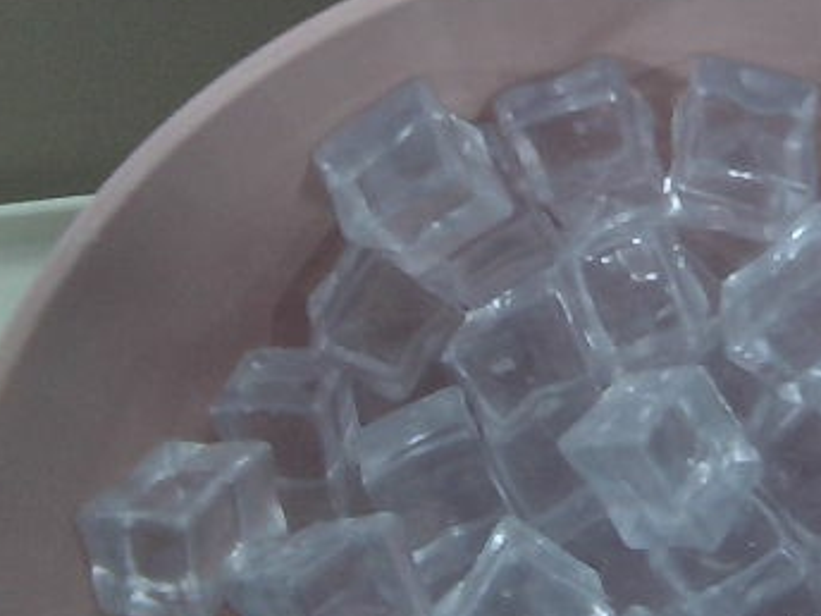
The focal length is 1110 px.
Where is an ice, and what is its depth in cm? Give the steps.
Location: (657, 447)
Opposite edges: (614, 384), (722, 536)
Apparent size = √((722 − 614)² + (536 − 384)²) = 186 px
True size ≈ 3.0 cm
Depth = focal length × true size ÷ apparent size = 1110 × 3.0 ÷ 186 = 17.9 cm
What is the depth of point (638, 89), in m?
0.19
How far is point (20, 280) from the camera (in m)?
0.24
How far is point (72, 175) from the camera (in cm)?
24.6
